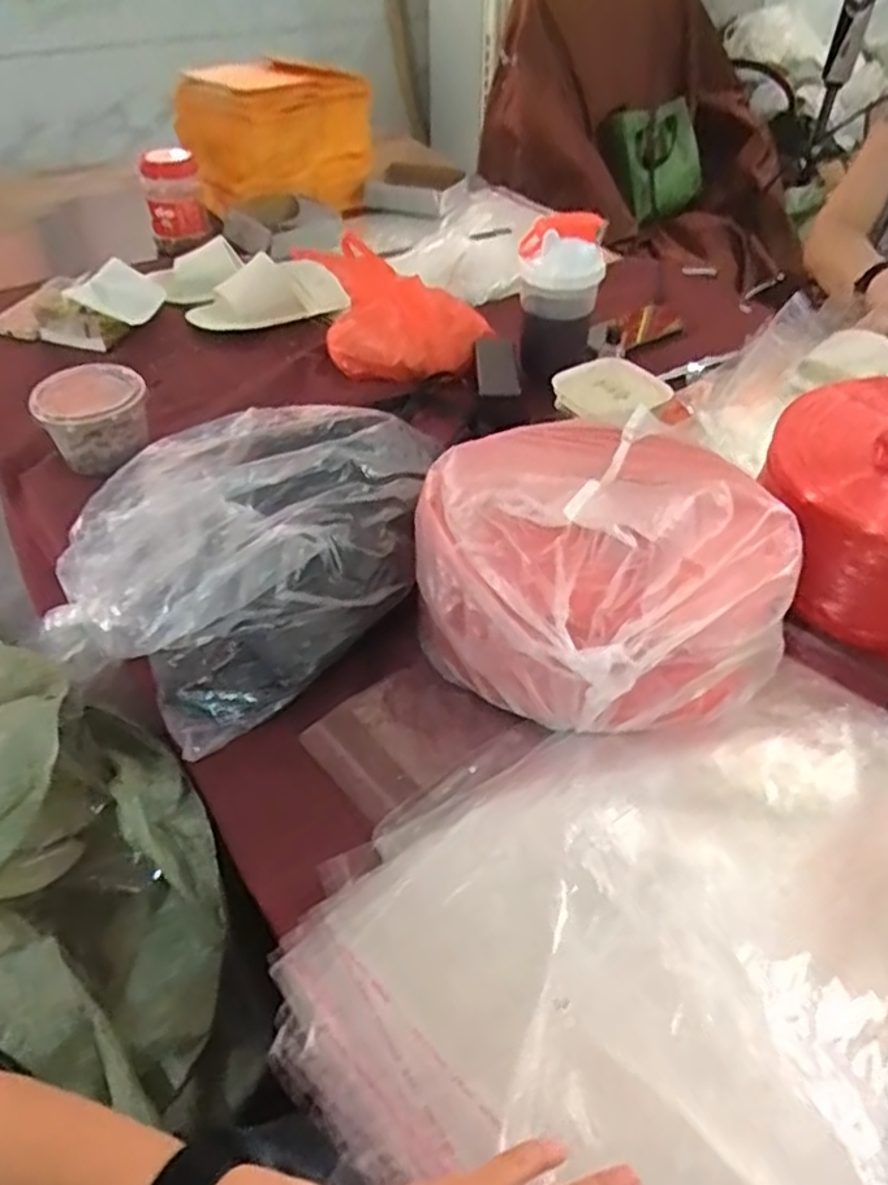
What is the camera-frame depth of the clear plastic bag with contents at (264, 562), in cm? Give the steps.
Opposite edges: (83, 676), (373, 411)
Real size parallel to the image plane ≈ 33.4 cm
Apparent size = √((373 - 83)² + (676 - 411)²) = 393 px
Focal length ≈ 780 px
Depth = focal length × real size / apparent size = 780 × 33.4 / 393 = 66.3 cm
